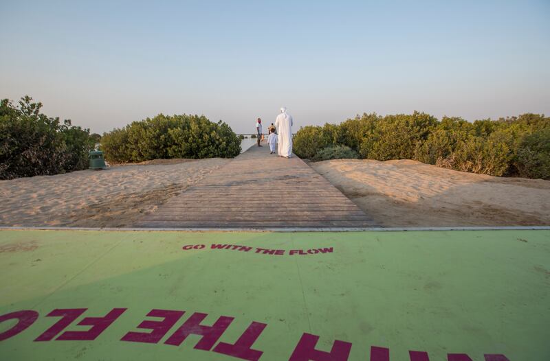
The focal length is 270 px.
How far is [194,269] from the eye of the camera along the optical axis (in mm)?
2250

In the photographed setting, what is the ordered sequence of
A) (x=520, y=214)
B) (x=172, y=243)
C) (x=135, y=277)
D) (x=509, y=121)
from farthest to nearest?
1. (x=509, y=121)
2. (x=520, y=214)
3. (x=172, y=243)
4. (x=135, y=277)

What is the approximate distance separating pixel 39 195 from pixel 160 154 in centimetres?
832

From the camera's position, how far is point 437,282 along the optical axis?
1998 mm

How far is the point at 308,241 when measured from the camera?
9.21ft

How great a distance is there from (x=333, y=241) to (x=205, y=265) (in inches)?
52.0

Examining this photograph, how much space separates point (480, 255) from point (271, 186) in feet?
12.6

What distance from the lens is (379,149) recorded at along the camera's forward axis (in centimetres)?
1258

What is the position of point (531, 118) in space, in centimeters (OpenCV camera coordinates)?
(1872, -455, 1941)

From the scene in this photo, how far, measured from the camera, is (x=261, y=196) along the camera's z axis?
192 inches

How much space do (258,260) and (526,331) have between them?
1.82 metres

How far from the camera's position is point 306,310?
1707 millimetres

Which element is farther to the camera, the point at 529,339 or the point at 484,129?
the point at 484,129

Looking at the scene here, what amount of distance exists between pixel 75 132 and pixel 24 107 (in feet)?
5.69

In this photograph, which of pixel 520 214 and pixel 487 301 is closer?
pixel 487 301

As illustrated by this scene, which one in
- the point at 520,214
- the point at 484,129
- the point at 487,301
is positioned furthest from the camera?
the point at 484,129

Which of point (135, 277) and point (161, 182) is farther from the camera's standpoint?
point (161, 182)

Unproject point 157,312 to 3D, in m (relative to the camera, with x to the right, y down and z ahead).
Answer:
(-0.76, 0.85, 1.70)

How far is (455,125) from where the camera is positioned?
12.9 m

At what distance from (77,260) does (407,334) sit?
273cm

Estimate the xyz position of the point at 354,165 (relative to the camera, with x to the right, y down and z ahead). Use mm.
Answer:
(3007, -560, 10055)

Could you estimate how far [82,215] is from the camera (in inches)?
196

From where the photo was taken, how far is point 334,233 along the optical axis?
3.01 metres
